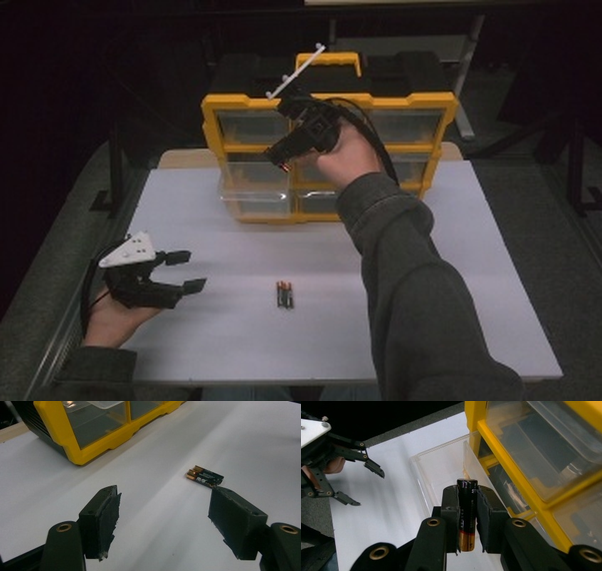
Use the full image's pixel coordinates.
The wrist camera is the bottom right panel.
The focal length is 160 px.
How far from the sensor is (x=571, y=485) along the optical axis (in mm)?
108

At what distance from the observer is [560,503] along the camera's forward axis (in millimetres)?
123

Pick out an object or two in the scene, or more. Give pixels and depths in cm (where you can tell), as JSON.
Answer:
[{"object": "clear drawer", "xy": [436, 468]}, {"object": "organizer", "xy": [513, 446], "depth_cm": 15.0}]

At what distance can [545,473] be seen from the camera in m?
0.127

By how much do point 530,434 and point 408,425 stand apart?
1.236 meters

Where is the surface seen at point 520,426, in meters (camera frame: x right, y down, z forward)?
(0.061, -0.052, 0.137)

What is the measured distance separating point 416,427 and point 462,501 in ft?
4.030

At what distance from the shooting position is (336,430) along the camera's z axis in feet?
3.284

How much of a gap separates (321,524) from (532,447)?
1228 mm

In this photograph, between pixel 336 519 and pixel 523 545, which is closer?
pixel 523 545

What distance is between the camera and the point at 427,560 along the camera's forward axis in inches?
1.87

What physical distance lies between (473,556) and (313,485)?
311 mm

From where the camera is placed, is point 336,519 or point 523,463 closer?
point 523,463

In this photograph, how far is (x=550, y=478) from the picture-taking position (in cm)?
12.4

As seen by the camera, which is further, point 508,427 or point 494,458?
point 494,458

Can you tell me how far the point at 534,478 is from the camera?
141 mm

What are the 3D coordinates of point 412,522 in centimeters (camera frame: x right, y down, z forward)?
(-8.9, 8.4, 35.6)

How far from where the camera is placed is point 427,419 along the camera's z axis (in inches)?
48.82
